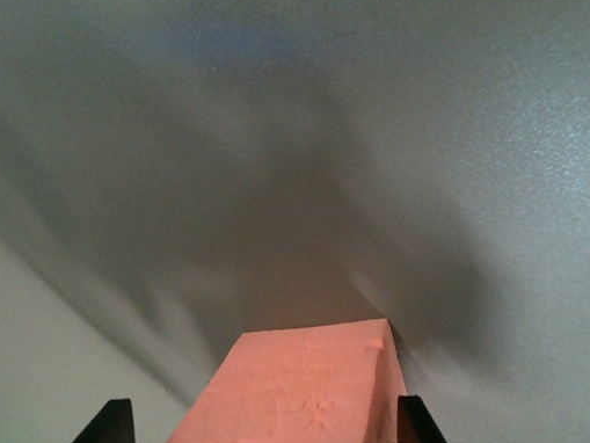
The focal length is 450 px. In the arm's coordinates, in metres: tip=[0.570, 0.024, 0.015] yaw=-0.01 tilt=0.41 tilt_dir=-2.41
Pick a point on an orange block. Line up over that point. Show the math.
Orange block: at (286, 437)
Going straight down, the gripper lands at: (266, 408)
Offset right in the image ≈ 0.020 m
Offset up in the image ≈ 0.025 m (as if seen from straight overhead; perspective puts the point's pixel below the landing spot)
Image right, in the arm's axes = (cos(yaw), sin(yaw)) = (cos(-0.01), sin(-0.01)) = (1.000, -0.010)
Image up, in the arm's axes = (-sin(yaw), cos(yaw)) = (0.010, 1.000)
Move = offset right × image right + offset up × image up = 0.020 × (1.000, -0.010) + 0.025 × (0.010, 1.000) = (0.020, 0.025) m
New position = tip + move = (0.570, 0.024) + (0.020, 0.025) = (0.590, 0.049) m
Distance to move = √(0.020² + 0.025²) = 0.032 m
Lined up before the move (within 0.02 m)? 0.032 ≥ 0.02, so no
